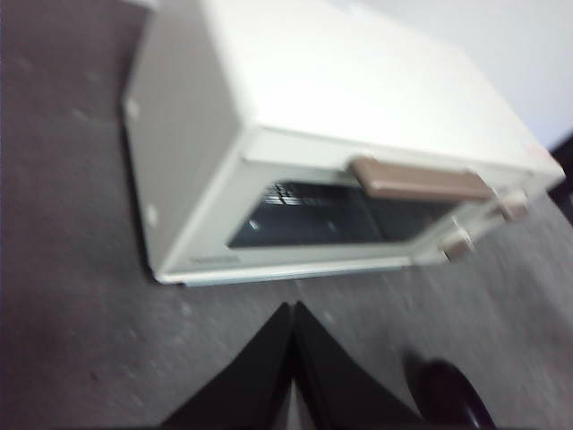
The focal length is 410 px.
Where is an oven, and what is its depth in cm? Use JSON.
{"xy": [295, 134], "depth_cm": 22.4}
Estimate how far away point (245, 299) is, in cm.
38.4
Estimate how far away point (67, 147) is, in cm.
39.1
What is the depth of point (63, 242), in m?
0.333
